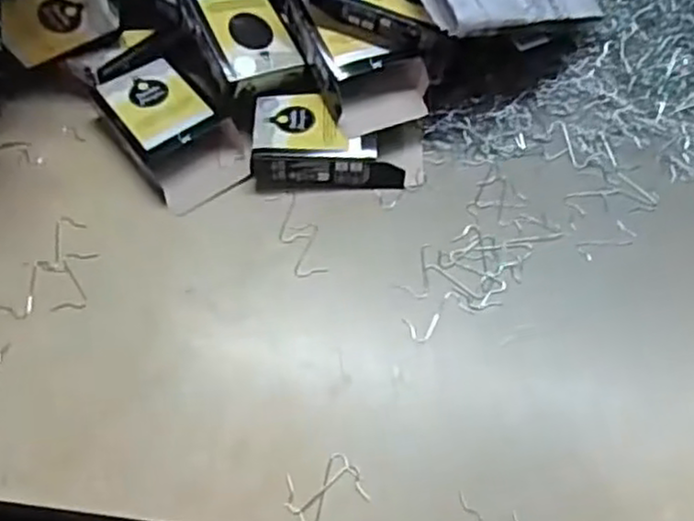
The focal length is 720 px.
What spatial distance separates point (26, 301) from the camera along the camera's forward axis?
38.9cm

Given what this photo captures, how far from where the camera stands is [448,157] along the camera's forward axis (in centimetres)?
43.0

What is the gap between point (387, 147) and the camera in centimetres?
42.8

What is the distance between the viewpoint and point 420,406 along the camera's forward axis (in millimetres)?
349

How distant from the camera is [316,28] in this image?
426 millimetres

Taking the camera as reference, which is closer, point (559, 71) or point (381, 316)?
point (381, 316)

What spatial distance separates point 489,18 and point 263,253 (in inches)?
7.14

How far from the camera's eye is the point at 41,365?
0.369 metres

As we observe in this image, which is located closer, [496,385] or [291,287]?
[496,385]

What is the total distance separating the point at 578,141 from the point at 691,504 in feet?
0.716

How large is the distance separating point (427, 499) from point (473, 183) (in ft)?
0.610

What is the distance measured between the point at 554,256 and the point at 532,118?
0.333 feet

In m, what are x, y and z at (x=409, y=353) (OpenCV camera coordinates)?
(0.033, 0.048, 0.365)

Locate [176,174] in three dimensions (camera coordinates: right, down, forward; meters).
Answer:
(-0.097, -0.049, 0.421)

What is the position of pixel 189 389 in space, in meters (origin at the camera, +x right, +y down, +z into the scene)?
(-0.077, 0.064, 0.359)

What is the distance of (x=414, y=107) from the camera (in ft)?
1.408

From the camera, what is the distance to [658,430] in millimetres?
335

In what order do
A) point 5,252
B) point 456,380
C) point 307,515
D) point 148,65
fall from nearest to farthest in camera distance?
1. point 307,515
2. point 456,380
3. point 5,252
4. point 148,65

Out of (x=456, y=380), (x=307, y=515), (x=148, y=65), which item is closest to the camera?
(x=307, y=515)

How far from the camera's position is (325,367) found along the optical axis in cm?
36.1

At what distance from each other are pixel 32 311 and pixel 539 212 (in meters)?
0.280

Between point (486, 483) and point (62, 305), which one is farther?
point (62, 305)

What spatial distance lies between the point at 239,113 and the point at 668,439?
0.294m
